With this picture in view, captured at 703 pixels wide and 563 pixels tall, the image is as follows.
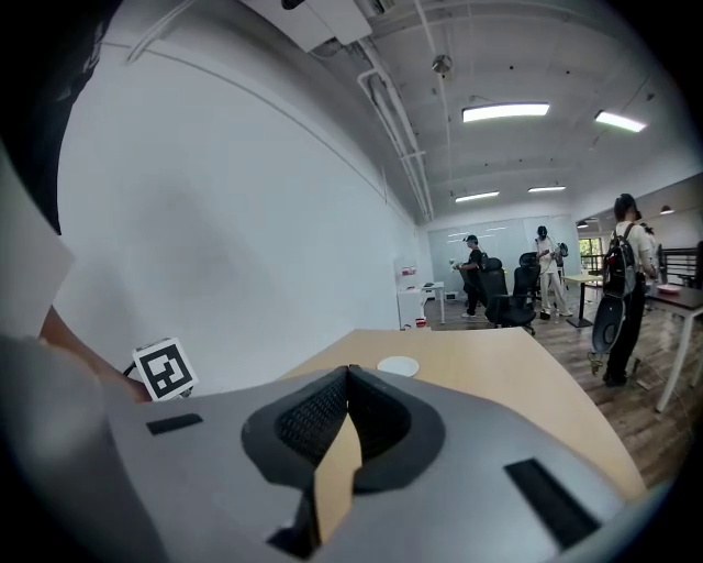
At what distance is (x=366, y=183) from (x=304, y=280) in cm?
134.8

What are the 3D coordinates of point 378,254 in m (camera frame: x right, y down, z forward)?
(0.264, -0.275, 1.623)

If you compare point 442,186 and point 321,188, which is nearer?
point 321,188

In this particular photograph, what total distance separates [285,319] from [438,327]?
277.0 cm

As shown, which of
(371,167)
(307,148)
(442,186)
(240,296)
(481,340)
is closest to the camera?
(240,296)

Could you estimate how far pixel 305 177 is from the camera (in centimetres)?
80.4

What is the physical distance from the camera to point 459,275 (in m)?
4.349

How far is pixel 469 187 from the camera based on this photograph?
12.413 ft

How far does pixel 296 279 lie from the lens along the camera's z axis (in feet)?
2.341

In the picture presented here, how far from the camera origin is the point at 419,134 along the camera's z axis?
231.7 centimetres

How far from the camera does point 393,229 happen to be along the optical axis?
2.236 meters

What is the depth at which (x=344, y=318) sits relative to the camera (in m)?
1.013

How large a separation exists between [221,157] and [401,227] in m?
2.686

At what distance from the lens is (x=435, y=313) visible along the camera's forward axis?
3439 millimetres

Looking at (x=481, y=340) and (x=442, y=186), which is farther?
(x=442, y=186)

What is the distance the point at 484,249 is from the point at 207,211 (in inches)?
219.52

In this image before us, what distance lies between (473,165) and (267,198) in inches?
194.24

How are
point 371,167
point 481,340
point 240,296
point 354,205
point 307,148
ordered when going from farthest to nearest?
1. point 371,167
2. point 354,205
3. point 307,148
4. point 481,340
5. point 240,296

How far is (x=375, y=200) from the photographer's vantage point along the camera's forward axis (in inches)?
67.88

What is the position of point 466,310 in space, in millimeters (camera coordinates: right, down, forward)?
(2576, 639, 3283)

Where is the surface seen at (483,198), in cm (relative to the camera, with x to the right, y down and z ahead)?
(378.8, -240.6, 372.3)

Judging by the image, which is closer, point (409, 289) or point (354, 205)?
point (354, 205)

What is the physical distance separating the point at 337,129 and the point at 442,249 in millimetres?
4391
